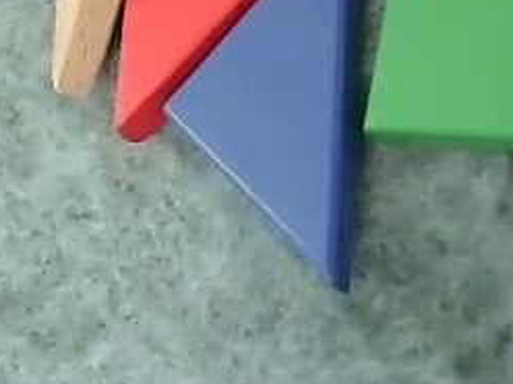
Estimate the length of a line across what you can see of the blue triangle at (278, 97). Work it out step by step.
Actual size ≈ 3.3 cm
Opposite edges: (172, 96), (356, 98)
Size in pixels = sqrt((356 - 172)^2 + (98 - 96)^2) = 184 px
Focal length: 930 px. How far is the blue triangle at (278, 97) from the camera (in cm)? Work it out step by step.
Distance from the camera = focal length * actual size / size in pixels = 930 * 3.3 / 184 = 16.7 cm
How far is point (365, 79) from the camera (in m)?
0.16
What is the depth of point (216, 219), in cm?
16.3
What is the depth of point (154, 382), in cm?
16.2
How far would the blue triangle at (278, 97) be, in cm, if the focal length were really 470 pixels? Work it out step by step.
Distance from the camera = focal length * actual size / size in pixels = 470 * 3.3 / 184 = 8.4 cm
